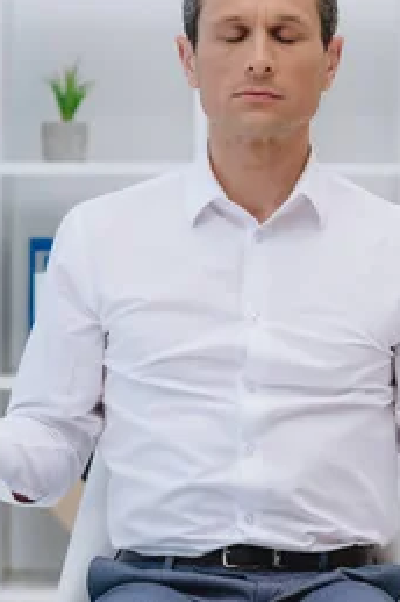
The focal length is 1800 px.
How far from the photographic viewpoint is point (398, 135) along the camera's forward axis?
3489 millimetres

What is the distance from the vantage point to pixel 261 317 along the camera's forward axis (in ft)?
7.40

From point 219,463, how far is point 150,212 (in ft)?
1.13

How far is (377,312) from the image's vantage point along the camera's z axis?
7.39ft

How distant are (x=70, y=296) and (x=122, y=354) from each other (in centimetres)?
10

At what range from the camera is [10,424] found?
223 cm

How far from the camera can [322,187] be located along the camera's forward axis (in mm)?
2341

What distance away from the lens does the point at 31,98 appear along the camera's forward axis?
3.67 meters

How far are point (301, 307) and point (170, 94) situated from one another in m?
1.47

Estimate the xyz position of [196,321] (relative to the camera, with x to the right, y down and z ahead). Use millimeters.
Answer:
(-4, 26, 2256)

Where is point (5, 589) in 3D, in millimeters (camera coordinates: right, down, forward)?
(-363, 539, 3422)

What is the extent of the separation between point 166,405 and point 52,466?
0.52ft

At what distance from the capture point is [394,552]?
2317mm

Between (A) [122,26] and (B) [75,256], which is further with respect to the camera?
(A) [122,26]

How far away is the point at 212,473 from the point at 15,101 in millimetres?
1640

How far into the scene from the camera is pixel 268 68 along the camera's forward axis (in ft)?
7.20

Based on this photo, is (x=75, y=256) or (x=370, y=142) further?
(x=370, y=142)

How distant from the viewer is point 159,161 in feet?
11.9

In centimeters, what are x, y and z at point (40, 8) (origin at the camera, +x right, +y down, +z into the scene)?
(-32, -60, 365)

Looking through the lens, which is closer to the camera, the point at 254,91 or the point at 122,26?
the point at 254,91

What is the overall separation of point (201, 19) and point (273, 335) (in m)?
0.41
